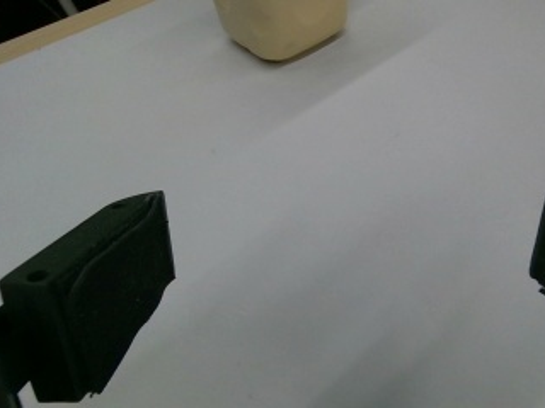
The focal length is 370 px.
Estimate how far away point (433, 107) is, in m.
0.232
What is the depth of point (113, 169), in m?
0.222
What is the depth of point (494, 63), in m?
0.255
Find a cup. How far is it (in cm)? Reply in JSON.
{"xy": [283, 26], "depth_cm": 24.9}
